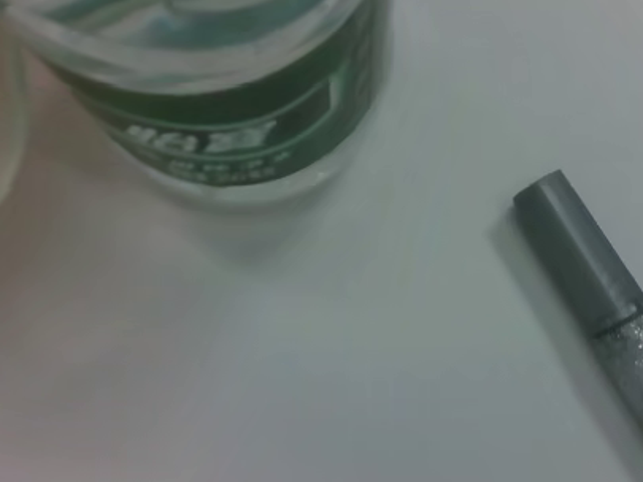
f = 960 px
pixel (80,276) camera distance (millimeters): 204
distance from camera to pixel (204,436) (millimeters): 198
camera-to-pixel (338,316) distance (millimeters): 201
camera-to-pixel (243,267) distance (millimeters): 203
pixel (254,460) depth (from camera) (millimeters): 197
pixel (342,371) distance from lens (millimeters): 199
